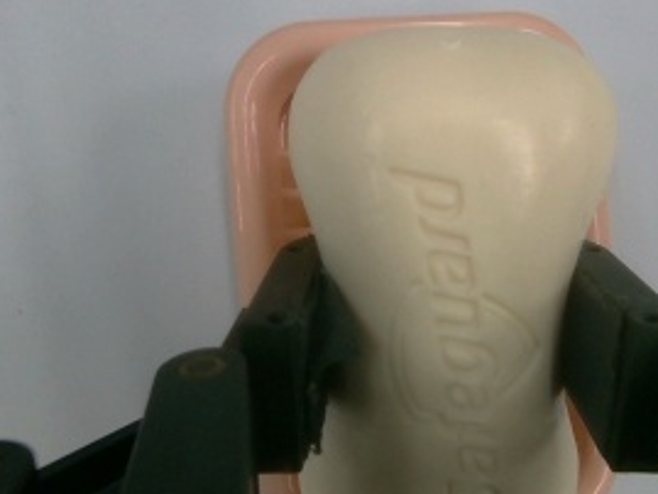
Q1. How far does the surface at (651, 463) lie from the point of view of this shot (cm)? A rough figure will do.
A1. 7cm

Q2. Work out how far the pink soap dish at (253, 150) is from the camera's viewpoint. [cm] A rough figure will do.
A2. 13cm

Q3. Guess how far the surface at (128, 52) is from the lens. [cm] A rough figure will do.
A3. 15cm

